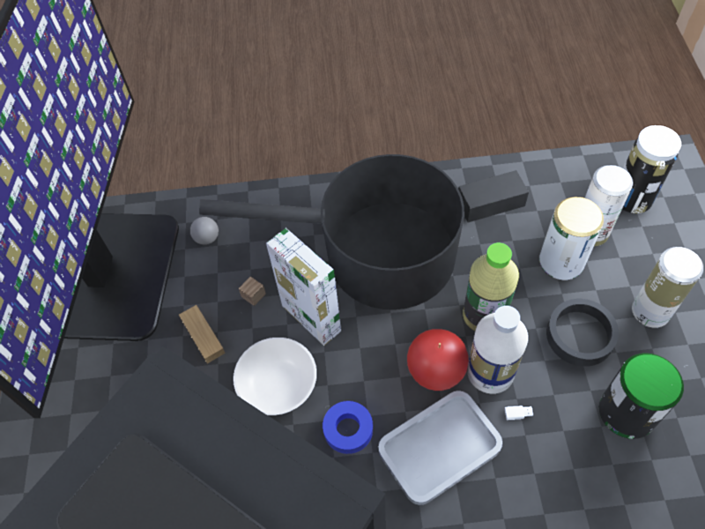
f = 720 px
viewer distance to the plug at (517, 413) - 37.4 inches
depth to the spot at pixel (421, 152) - 80.7 inches
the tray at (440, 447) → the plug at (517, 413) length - 4.5 inches
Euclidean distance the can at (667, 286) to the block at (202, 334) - 24.8 inches
